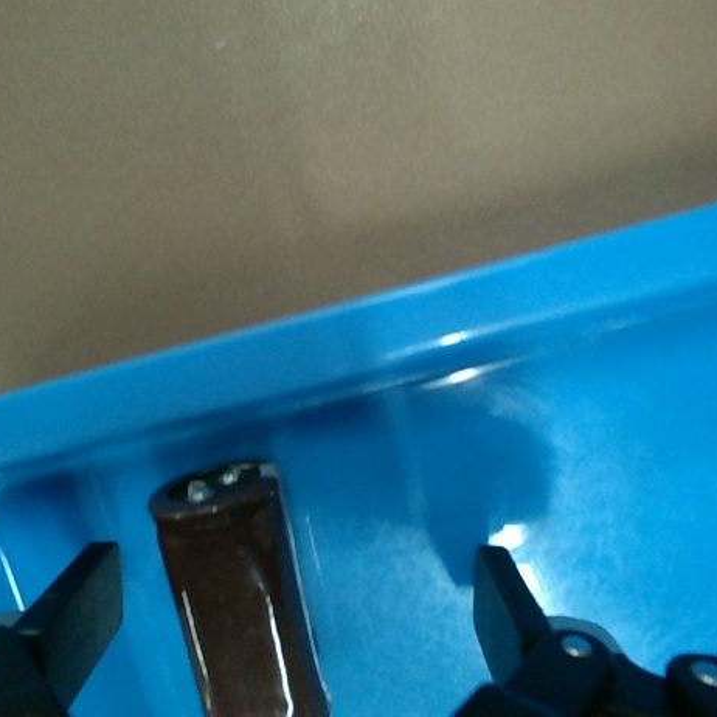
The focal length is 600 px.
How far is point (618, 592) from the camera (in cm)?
15.2
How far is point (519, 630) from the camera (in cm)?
11.5
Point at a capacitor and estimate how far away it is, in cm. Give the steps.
Pixel: (235, 593)
Edges: (179, 612), (298, 585)
Apparent size = √((298 - 179)² + (612 - 585)²) = 122 px
Real size ≈ 2.6 cm
Distance = focal length × real size / apparent size = 600 × 2.6 / 122 = 12.8 cm
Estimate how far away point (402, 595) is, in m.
0.153
